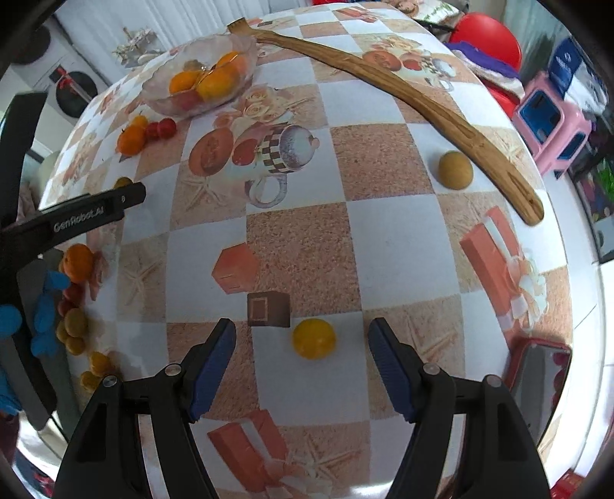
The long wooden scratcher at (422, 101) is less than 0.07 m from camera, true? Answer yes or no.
no
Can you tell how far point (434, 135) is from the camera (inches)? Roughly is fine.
6 in
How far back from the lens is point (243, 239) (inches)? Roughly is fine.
6 in
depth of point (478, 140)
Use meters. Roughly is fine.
0.13 m
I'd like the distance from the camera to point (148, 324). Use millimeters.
143 mm
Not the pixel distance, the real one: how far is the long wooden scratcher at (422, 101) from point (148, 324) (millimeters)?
275 mm
